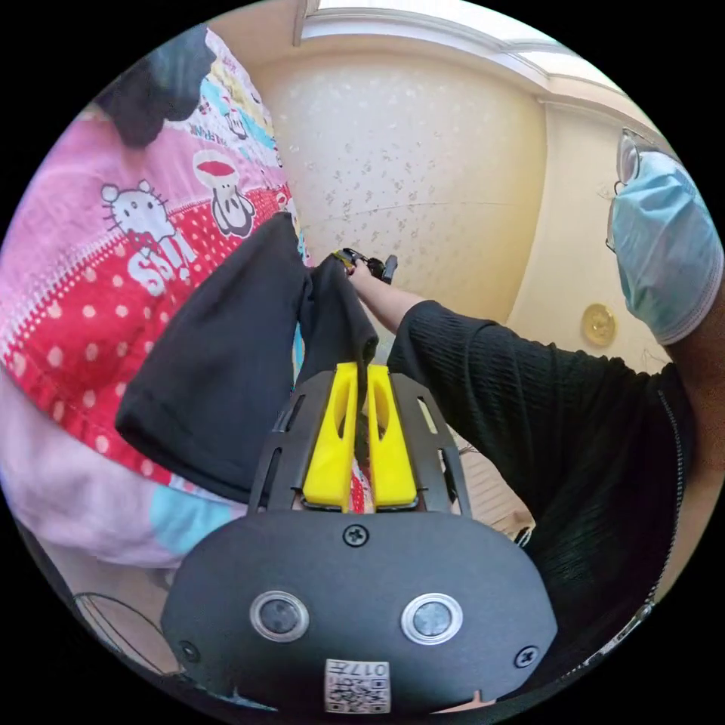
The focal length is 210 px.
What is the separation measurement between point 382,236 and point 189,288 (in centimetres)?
132.7

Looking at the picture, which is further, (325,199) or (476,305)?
(476,305)

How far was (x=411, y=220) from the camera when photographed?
113.6cm

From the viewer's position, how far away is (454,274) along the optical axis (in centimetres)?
148.0

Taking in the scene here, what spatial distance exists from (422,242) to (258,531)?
156.6 cm

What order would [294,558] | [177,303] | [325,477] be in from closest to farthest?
1. [294,558]
2. [325,477]
3. [177,303]

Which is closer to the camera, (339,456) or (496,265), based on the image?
(339,456)

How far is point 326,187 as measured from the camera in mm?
906

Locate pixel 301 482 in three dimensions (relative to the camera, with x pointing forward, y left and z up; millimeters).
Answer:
(64, 21, -37)

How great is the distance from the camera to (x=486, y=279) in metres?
1.561

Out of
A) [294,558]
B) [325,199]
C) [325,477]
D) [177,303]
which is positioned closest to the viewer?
[294,558]

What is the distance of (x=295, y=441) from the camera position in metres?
0.077

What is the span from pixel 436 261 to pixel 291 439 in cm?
162.6

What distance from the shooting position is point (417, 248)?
4.207ft

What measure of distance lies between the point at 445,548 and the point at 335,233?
4.562 feet

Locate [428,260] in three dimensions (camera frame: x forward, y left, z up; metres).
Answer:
(1.360, -0.449, 0.778)

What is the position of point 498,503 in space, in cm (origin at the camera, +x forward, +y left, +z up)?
(164.0, -131.5, -130.7)

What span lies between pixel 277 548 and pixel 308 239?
4.520 feet

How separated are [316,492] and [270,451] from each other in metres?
0.024

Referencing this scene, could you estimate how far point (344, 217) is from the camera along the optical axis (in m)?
1.058

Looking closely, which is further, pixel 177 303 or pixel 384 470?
pixel 177 303

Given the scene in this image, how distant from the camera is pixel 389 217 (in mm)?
1105

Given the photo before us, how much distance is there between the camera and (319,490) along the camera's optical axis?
0.207 feet
